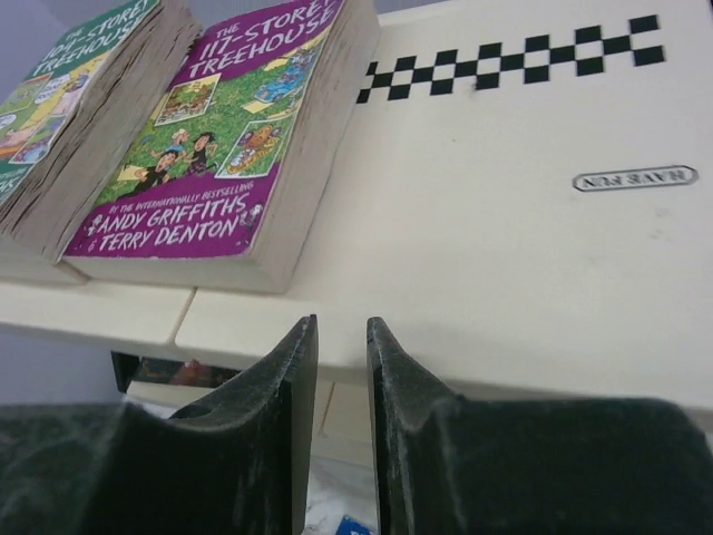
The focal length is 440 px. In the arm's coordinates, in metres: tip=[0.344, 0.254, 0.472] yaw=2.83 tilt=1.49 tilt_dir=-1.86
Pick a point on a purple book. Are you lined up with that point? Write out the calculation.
Purple book: at (223, 146)
Where the gripper would land if lowered straight down: (364, 354)
Offset right in the image ≈ -0.063 m
Offset up in the image ≈ 0.110 m
Image right, in the arm's axes = (cos(yaw), sin(yaw)) = (cos(2.83), sin(2.83)) = (-0.952, 0.307)
Image up, in the arm's axes = (-sin(yaw), cos(yaw)) = (-0.307, -0.952)
Move = offset right * image right + offset up * image up = -0.063 * (-0.952, 0.307) + 0.110 * (-0.307, -0.952) = (0.026, -0.124) m
Goal = tip + move = (0.344, 0.254) + (0.026, -0.124) = (0.370, 0.130) m
Length of the move = sqrt(0.026^2 + (-0.124)^2) = 0.127 m
Lined up (within 0.02 m)? 0.127 >= 0.02, so no
